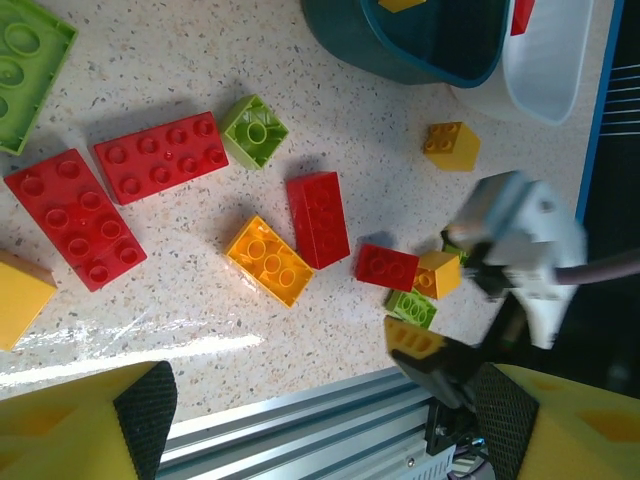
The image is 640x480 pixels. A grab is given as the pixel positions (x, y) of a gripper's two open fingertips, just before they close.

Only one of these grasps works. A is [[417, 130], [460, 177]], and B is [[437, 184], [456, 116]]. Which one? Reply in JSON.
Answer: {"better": "A", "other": "blocked"}

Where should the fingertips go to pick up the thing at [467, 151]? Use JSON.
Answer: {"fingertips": [[423, 124], [453, 179]]}

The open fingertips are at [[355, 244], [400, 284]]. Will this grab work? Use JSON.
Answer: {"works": false, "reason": "slips"}

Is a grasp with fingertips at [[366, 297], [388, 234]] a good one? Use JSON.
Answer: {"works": true}

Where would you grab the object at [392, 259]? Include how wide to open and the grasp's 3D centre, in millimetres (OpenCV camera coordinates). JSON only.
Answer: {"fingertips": [[379, 297], [386, 233]], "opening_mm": 56, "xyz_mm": [55, 23, 341]}

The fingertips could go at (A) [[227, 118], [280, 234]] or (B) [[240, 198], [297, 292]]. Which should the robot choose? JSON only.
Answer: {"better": "B", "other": "finger_hits_object"}

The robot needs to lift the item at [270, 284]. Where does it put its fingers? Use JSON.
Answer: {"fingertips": [[223, 205], [271, 317]]}

